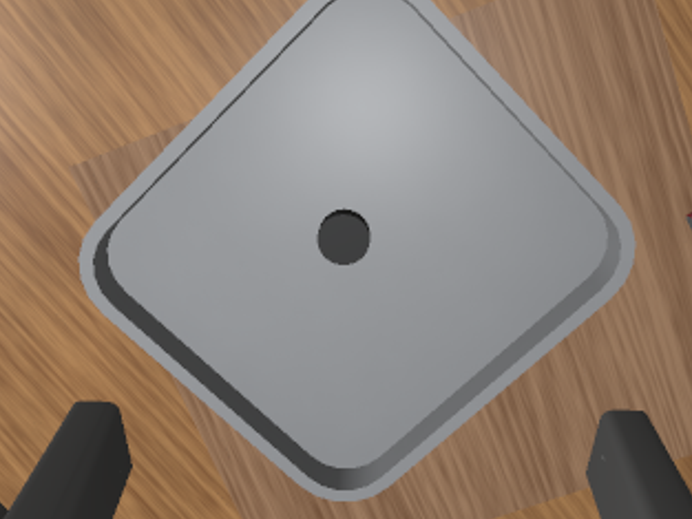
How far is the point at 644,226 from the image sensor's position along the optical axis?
38.3cm

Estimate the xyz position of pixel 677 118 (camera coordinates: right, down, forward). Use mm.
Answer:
(183, -78, 363)

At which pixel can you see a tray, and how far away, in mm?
(427, 272), 393 mm

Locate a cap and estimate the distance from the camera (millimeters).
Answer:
[343, 237], 375 millimeters

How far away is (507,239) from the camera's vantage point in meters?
0.385

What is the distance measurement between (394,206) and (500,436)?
0.530 feet

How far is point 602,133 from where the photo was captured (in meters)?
0.367

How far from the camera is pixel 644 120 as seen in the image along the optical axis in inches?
14.34

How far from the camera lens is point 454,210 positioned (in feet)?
1.251

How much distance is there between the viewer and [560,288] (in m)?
0.394

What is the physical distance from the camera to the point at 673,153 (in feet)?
1.212

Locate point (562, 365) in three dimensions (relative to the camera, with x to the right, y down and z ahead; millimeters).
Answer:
(131, 63, 412)

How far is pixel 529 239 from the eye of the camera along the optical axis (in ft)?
1.263
